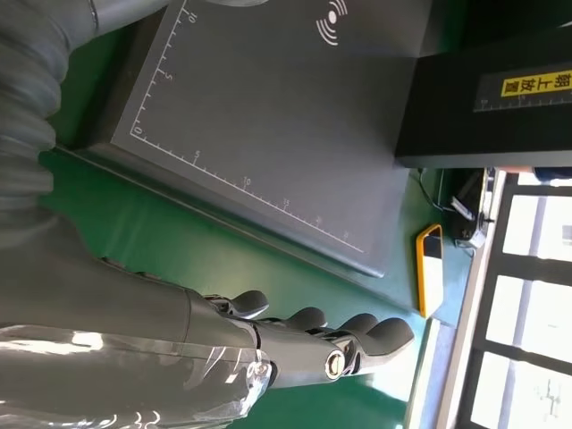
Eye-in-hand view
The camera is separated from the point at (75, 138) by 26.7 cm.
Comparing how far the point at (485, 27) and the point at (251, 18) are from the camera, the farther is the point at (485, 27).
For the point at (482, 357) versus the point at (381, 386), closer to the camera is the point at (381, 386).
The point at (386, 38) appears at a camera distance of 45.4 cm.
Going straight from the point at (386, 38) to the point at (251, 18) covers 20.1 cm.
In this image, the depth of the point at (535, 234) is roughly 320.1 cm.
